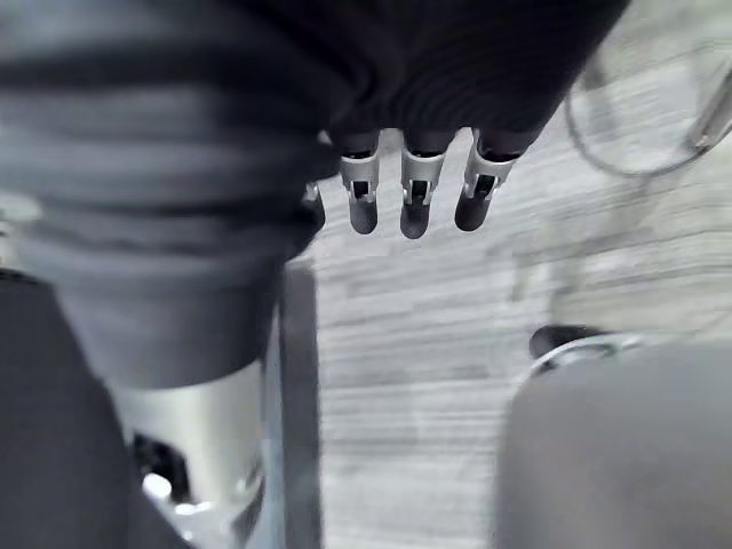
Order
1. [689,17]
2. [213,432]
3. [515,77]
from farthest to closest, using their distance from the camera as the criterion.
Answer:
[689,17]
[213,432]
[515,77]

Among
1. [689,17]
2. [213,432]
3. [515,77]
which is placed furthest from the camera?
[689,17]

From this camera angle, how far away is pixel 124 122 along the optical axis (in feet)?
0.163

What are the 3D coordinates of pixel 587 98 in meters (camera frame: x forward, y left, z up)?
(0.561, -0.377, 0.310)

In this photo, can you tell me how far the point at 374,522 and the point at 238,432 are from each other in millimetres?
603

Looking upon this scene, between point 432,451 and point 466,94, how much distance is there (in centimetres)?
61.1

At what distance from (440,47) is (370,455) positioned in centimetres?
65.4

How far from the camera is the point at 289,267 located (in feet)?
2.349

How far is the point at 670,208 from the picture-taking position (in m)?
0.506

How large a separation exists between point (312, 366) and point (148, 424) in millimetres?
577

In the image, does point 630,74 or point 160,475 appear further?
point 630,74

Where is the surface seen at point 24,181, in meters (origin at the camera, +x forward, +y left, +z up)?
(0.063, 0.061, 0.020)

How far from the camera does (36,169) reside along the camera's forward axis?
5.5cm

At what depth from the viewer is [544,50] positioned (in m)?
0.064

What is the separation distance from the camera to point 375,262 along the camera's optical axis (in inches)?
25.75

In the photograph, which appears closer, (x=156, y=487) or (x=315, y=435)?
(x=156, y=487)

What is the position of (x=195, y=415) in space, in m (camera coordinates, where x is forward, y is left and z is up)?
(0.108, 0.051, -0.040)

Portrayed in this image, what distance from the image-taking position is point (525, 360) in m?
0.555

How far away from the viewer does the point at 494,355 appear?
573 mm

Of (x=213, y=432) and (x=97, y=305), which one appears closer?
(x=97, y=305)

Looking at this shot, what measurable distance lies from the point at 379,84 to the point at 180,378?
0.304 ft

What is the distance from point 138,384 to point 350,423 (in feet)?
1.911

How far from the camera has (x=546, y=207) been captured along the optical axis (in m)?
0.568
